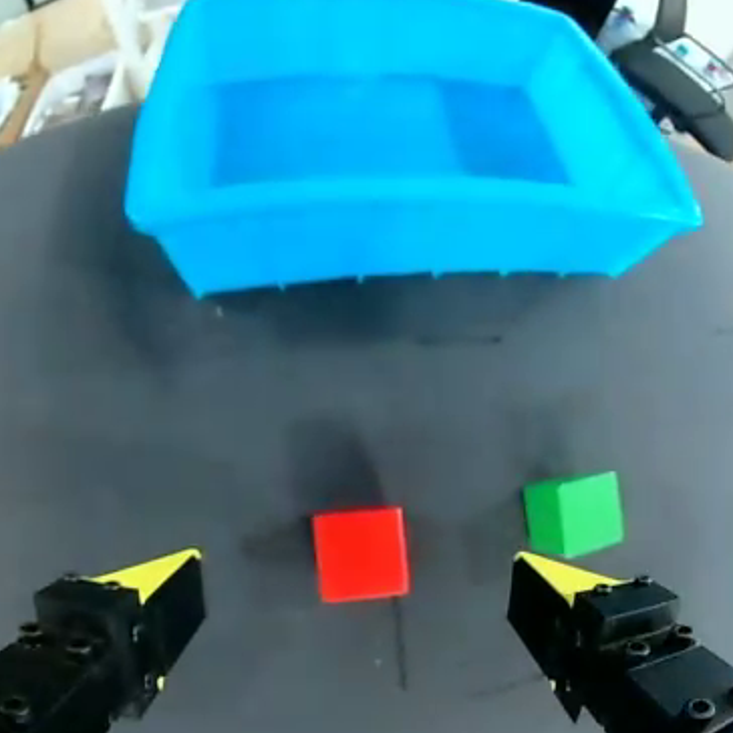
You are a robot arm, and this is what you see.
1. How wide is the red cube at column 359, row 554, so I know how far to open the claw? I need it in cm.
3.2
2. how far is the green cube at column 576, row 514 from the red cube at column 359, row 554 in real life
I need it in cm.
8.3
